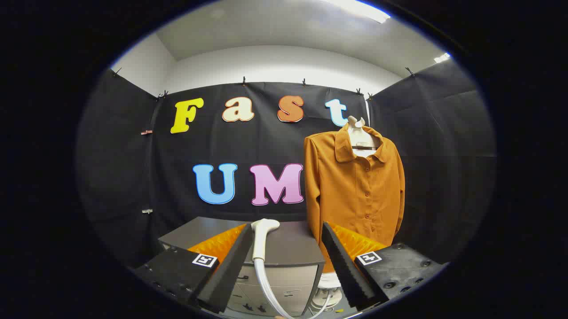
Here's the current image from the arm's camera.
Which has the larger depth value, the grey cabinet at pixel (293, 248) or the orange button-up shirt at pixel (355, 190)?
The orange button-up shirt
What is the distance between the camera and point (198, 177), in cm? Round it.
Approx. 89 cm
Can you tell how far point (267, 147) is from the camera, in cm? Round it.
Approx. 99 cm
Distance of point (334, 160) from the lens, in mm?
Approx. 471 mm
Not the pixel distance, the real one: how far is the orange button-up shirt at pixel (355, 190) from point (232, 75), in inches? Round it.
Approx. 55 in
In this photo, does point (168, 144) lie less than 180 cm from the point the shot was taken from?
Yes
